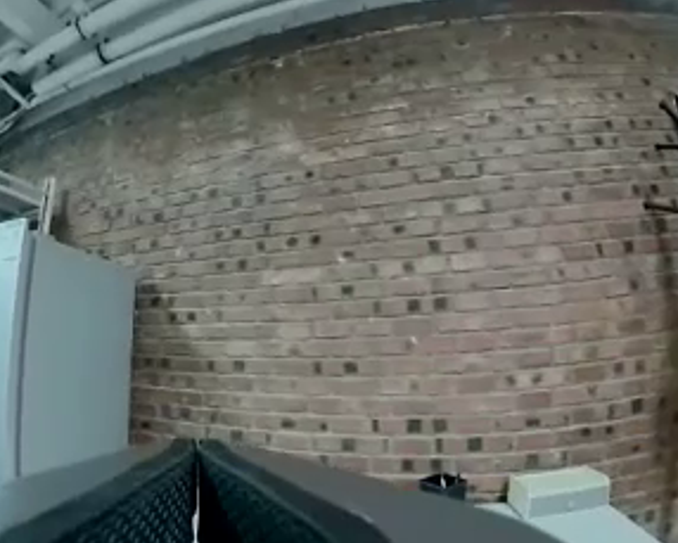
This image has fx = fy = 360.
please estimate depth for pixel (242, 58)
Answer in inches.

It's roughly 55.7 inches from the lens.

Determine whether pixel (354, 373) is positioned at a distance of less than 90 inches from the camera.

yes

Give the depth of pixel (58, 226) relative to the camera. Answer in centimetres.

Looks like 133.6 centimetres.

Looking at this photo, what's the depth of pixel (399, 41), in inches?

Its depth is about 53.3 inches.

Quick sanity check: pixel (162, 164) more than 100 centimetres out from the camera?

yes

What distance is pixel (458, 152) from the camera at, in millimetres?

I'd say 1238 millimetres.

